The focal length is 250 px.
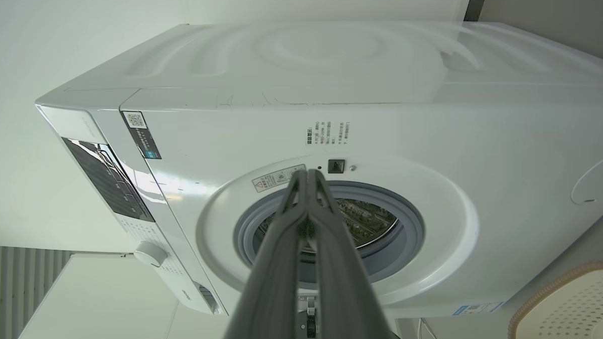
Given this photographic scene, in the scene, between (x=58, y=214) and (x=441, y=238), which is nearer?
(x=441, y=238)

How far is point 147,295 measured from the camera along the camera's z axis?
148.9 centimetres

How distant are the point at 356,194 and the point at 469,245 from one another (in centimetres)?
24.8

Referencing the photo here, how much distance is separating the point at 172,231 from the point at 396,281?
0.473m

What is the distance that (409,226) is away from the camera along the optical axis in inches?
16.35

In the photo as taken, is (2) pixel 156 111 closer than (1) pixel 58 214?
Yes

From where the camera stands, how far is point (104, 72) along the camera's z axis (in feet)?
1.100

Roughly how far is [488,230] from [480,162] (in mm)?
165

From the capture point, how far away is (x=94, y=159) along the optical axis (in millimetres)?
322

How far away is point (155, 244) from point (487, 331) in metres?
0.907

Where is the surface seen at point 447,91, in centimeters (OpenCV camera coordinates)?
(17.0, -9.2, 27.8)

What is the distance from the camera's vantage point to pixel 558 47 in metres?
0.443

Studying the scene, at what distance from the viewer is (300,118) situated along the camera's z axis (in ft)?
0.873

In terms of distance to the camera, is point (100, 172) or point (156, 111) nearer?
point (156, 111)

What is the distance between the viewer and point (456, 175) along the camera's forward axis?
31.9 cm

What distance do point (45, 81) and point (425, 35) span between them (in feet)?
4.149

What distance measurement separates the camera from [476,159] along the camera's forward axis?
0.988 feet

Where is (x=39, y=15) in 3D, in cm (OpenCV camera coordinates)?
(-82.8, -48.6, 71.3)

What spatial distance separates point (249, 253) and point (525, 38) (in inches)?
29.84

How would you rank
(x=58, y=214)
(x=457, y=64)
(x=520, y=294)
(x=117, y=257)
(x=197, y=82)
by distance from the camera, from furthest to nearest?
(x=117, y=257)
(x=58, y=214)
(x=520, y=294)
(x=457, y=64)
(x=197, y=82)

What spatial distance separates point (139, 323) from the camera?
54.45 inches

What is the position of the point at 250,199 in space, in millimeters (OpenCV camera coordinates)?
(-78, 45, 379)

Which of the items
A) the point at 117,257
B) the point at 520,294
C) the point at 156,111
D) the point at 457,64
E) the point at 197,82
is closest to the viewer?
the point at 156,111
